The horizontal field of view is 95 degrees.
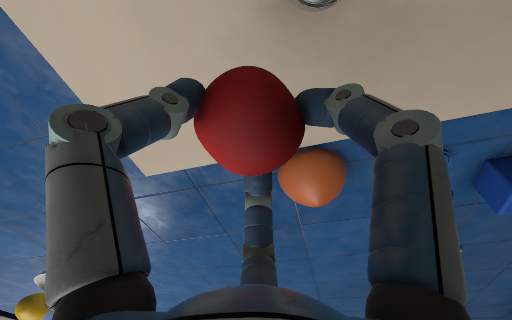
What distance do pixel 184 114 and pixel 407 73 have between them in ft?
1.010

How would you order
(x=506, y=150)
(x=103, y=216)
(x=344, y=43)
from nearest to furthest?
(x=103, y=216) → (x=344, y=43) → (x=506, y=150)

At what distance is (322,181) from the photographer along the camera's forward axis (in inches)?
14.55

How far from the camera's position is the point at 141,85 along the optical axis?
314mm

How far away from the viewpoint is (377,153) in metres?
0.082

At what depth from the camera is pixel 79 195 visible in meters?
0.055

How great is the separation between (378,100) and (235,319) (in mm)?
87

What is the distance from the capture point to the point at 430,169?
6.0cm

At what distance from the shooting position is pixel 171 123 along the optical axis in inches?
3.79

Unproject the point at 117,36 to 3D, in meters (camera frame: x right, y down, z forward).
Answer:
(-0.162, -0.144, 0.274)

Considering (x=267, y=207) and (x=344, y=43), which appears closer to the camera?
(x=267, y=207)

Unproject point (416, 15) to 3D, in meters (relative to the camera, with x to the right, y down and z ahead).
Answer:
(0.172, -0.155, 0.251)

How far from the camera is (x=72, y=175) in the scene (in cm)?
5.7

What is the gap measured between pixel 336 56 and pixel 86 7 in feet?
0.937

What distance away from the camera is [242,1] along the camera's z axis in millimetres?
247

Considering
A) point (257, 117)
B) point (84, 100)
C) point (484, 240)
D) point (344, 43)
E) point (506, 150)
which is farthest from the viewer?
point (484, 240)

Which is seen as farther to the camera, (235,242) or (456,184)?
(235,242)

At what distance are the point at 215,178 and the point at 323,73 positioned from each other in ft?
0.871

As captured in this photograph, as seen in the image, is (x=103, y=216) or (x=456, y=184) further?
(x=456, y=184)

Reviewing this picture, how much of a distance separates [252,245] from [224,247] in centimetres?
54.6

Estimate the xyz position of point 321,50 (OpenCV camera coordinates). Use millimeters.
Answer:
(78, -130, 278)

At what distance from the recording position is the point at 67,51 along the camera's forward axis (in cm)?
28.7

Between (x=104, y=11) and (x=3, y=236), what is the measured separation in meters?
0.729
